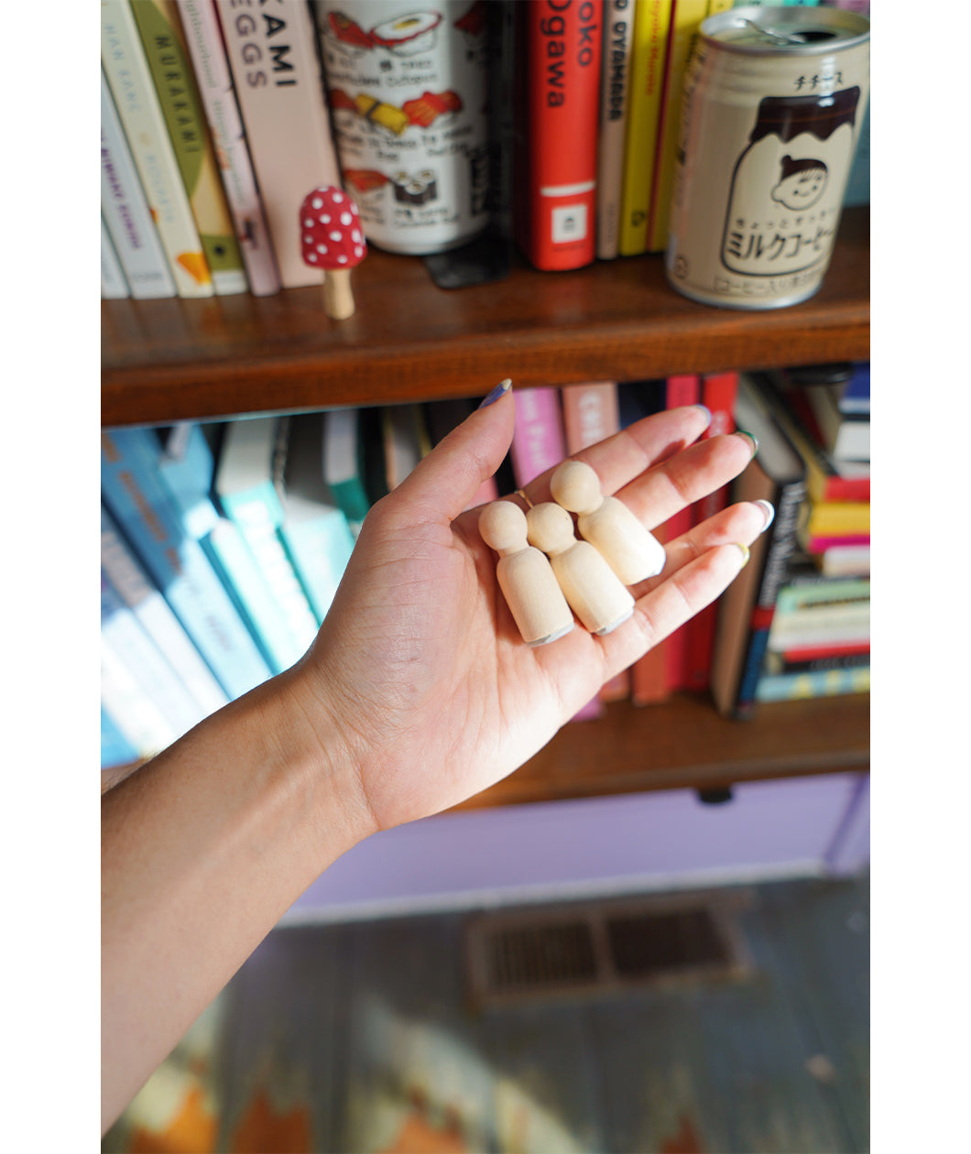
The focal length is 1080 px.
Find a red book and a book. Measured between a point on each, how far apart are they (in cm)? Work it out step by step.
Red book: pixel (705, 509), depth ≈ 53.6 cm
Book: pixel (765, 556), depth ≈ 52.8 cm
Offset in the image plane ≈ 3.6 cm
Depth offset = 53.6 - 52.8 = 0.8 cm
Straight-line distance = sqrt(offset in the image plane^2 + depth offset^2) = sqrt(3.6^2 + 0.8^2) = 3.7 cm
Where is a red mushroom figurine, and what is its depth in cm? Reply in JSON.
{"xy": [332, 244], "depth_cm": 42.2}
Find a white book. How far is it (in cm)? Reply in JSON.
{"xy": [129, 210], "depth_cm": 43.9}
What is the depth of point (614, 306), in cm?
44.5
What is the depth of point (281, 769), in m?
0.42
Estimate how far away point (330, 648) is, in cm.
42.8
